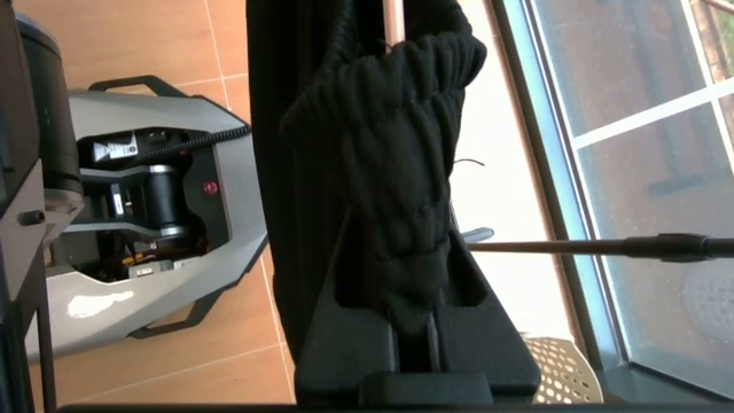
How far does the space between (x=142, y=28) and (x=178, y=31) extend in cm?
11.3

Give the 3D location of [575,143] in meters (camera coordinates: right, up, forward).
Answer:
(0.697, 0.203, 1.244)

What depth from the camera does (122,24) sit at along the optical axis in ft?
3.887

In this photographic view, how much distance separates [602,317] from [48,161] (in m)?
1.420

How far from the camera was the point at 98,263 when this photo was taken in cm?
91.7

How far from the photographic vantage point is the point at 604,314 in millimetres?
1194

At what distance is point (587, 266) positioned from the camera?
1201 mm

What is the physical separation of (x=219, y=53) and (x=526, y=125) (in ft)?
3.440

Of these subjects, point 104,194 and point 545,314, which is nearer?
point 104,194

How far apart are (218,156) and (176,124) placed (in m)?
0.126

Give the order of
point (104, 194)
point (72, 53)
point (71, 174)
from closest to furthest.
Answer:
point (71, 174), point (104, 194), point (72, 53)

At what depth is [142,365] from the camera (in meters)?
1.052

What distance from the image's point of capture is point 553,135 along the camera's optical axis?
47.98 inches

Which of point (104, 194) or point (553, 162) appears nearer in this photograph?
point (104, 194)

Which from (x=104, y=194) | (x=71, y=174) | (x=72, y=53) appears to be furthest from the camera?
(x=72, y=53)

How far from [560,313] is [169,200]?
1206mm

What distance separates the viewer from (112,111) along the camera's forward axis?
87.8 cm

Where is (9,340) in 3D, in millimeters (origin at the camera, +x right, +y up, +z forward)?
(-221, -84, 223)

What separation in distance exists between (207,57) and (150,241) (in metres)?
0.647

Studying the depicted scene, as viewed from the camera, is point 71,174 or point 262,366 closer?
point 71,174

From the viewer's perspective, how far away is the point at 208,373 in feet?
3.519

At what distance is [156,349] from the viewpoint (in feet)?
3.513

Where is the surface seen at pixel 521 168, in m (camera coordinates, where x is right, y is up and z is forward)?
(0.498, 0.118, 1.206)
